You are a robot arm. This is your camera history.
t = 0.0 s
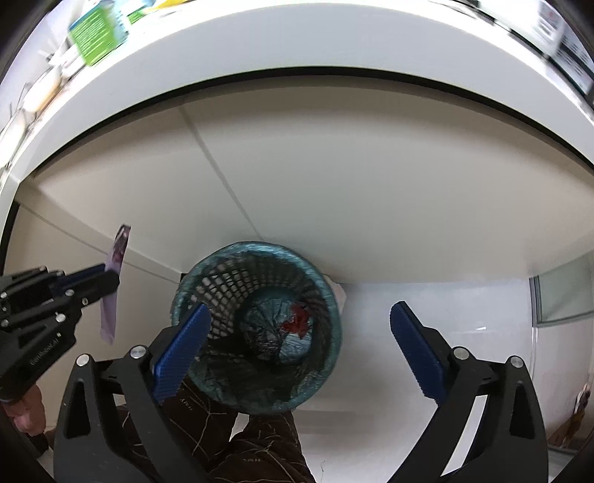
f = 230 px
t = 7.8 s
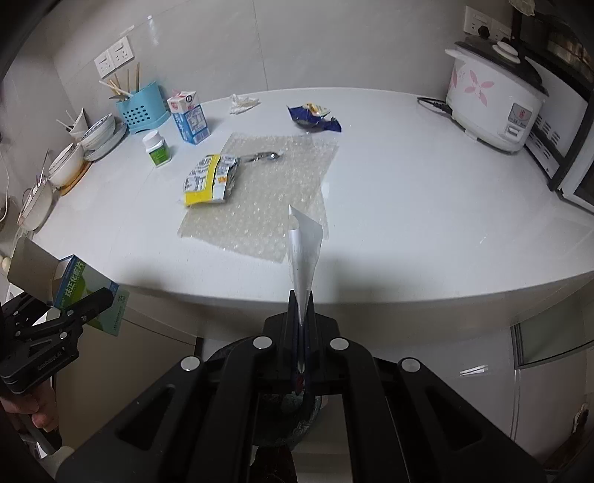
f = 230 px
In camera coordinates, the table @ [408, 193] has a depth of 11.2 in.
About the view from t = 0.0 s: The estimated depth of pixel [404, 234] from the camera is 12.8 in.
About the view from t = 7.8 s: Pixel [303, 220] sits 4.6 in from the camera.
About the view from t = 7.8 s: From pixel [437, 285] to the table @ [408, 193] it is 5.2 in.
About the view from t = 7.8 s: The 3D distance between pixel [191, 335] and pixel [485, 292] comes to 40.4 in.
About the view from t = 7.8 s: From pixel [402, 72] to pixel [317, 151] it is 15.2 in.
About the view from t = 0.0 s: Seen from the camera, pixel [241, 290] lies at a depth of 19.4 in.
